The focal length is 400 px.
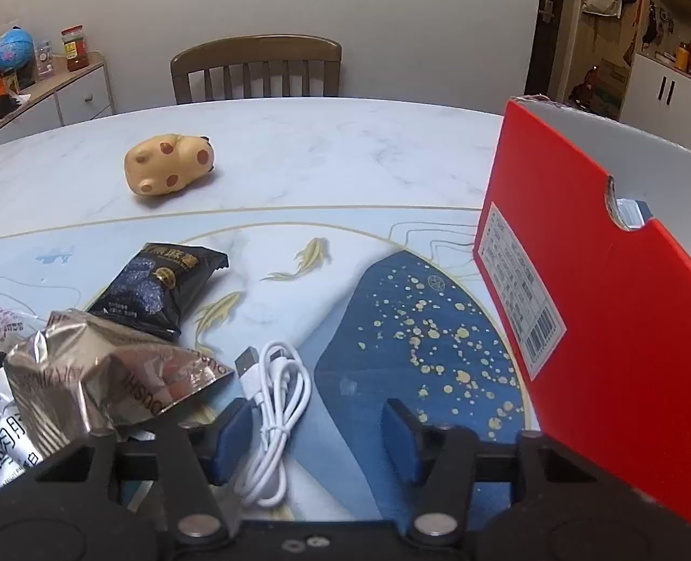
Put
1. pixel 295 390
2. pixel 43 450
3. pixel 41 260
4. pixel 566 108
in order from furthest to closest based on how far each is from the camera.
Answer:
pixel 41 260
pixel 566 108
pixel 295 390
pixel 43 450

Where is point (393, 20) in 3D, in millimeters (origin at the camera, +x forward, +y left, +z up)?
(968, -148, 745)

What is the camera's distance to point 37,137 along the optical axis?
18.33 inches

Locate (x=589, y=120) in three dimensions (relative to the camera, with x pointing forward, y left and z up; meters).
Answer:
(0.199, -0.150, 0.101)

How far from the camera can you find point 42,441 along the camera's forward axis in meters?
0.106

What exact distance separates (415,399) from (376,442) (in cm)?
2.9

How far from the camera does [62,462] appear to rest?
0.063 meters

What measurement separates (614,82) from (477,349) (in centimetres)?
274.3

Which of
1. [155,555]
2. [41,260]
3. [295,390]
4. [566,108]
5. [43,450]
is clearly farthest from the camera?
[41,260]

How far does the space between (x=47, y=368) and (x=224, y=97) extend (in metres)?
1.077

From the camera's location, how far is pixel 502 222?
0.702ft

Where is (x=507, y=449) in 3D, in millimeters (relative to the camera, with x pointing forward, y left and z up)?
(85, -40, -40)

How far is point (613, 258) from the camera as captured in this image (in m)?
0.122

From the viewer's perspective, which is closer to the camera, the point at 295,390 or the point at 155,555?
the point at 155,555

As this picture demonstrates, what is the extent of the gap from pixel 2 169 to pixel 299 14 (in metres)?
0.872

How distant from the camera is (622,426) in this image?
109mm

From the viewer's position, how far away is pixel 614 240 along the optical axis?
12.1cm

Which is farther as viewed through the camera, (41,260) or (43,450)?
(41,260)

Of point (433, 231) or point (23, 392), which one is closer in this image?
point (23, 392)

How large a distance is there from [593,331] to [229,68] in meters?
1.110

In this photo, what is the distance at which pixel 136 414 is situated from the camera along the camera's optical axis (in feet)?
0.409

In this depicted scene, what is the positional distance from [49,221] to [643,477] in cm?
42.1

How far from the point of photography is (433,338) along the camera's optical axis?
8.07 inches
